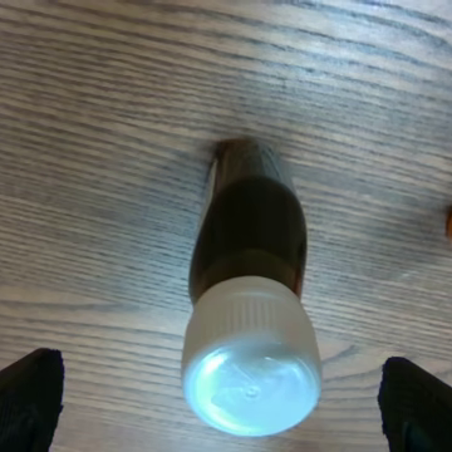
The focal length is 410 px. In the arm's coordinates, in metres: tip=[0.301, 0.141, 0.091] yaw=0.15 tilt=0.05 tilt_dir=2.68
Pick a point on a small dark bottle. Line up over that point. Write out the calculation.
Small dark bottle: pixel (247, 239)
Spot straight below the gripper: (216, 371)
Offset right in the image ≈ 0.007 m
Offset up in the image ≈ 0.024 m
Image right, in the arm's axes = (cos(yaw), sin(yaw)) = (cos(0.15), sin(0.15)) = (0.989, 0.149)
Image up, in the arm's axes = (-sin(yaw), cos(yaw)) = (-0.149, 0.989)
Move = offset right × image right + offset up × image up = 0.007 × (0.989, 0.149) + 0.024 × (-0.149, 0.989) = (0.003, 0.025) m
New position = tip + move = (0.301, 0.141) + (0.003, 0.025) = (0.304, 0.166) m
Distance to move = √(0.003² + 0.025²) = 0.025 m
Lined up already (within 0.02 m)? 0.025 ≥ 0.02, so no
